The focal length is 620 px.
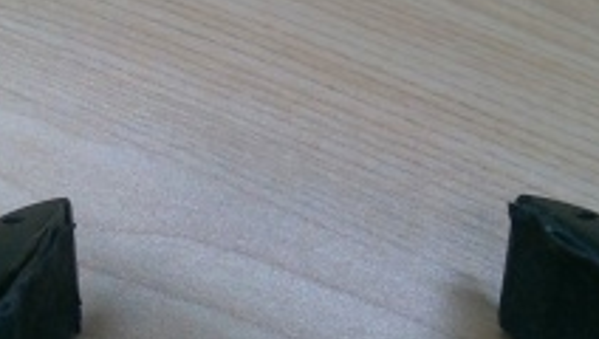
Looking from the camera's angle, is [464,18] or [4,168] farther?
[464,18]

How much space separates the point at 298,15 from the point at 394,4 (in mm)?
23

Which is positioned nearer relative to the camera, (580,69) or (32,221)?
(32,221)

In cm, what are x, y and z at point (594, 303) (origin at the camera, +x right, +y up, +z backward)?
(3.4, -1.6, -7.4)

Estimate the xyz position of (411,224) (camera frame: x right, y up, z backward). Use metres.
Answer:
(0.021, -0.010, -0.117)

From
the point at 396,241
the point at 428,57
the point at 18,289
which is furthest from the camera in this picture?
the point at 428,57

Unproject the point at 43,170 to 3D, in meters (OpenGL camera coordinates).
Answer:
(-0.050, 0.000, -0.116)

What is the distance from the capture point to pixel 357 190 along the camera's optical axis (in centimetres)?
12.0

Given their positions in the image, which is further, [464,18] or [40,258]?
[464,18]

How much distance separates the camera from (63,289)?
0.08m

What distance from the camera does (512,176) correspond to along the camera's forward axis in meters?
0.12

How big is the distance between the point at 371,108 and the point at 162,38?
4.9 cm

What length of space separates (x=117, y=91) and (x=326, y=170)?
1.85 inches

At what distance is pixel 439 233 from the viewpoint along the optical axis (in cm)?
11.7

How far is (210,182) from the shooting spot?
0.387ft

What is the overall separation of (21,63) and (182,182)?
4.7 cm

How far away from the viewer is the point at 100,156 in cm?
11.9

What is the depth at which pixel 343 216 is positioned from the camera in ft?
0.38

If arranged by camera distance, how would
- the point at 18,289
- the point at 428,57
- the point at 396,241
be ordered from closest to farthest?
the point at 18,289 → the point at 396,241 → the point at 428,57

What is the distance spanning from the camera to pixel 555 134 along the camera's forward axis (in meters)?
0.13

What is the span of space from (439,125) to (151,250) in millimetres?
64

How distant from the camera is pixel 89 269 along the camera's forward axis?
10.6cm
